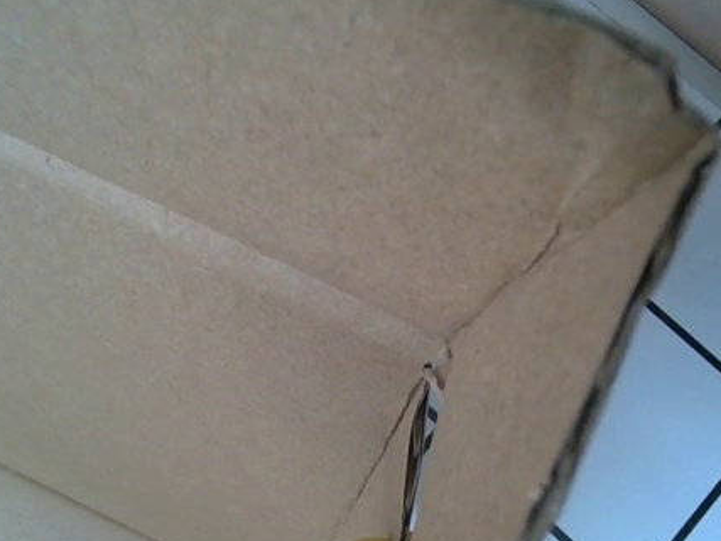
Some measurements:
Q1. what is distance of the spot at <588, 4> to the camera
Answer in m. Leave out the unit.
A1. 0.328

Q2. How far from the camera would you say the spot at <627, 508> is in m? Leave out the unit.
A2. 0.258

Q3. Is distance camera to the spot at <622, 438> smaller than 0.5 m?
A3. yep

